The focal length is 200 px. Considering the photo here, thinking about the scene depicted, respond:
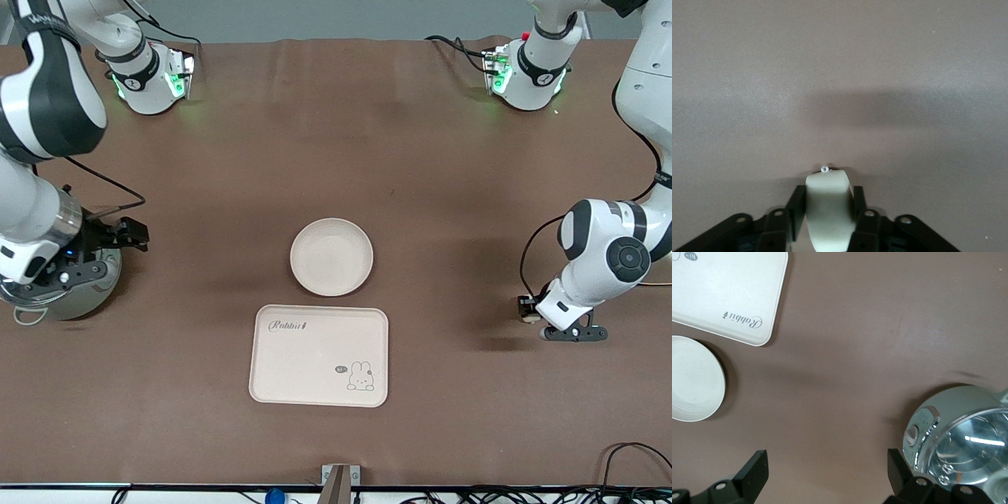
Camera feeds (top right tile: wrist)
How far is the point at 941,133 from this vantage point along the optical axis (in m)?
0.173

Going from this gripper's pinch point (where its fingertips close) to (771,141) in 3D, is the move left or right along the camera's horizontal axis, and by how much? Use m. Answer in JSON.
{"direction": "left", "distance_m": 0.048}

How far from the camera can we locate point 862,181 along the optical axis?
176 mm

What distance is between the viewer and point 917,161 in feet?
0.576

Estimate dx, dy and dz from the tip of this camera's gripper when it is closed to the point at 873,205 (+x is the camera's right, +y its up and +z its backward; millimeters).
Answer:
(38, -6, -15)

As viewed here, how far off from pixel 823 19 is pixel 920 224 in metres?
0.156

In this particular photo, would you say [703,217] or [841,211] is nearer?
[841,211]

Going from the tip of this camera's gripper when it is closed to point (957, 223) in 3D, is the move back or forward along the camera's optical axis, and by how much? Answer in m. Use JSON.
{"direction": "forward", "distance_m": 0.020}

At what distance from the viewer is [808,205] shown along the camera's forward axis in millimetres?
149

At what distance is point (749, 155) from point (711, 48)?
0.293 feet

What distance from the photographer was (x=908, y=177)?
0.177 m

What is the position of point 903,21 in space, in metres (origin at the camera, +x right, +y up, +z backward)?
(0.049, 0.085, -0.160)

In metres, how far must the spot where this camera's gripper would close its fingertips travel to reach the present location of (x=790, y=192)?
0.036

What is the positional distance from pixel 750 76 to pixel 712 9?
57mm

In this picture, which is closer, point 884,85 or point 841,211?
point 841,211

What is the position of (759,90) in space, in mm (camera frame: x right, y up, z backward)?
(-66, 30, -164)

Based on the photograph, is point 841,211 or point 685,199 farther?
point 685,199

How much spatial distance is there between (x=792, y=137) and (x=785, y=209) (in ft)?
0.208

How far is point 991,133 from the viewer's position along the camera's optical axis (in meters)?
0.174

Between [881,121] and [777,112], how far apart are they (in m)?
0.086

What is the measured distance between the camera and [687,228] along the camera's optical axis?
17.7 cm

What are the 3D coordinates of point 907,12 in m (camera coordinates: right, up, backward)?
(0.052, 0.091, -0.160)

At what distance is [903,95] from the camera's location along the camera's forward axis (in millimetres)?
168

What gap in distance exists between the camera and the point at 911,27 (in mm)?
161

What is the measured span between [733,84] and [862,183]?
135 mm
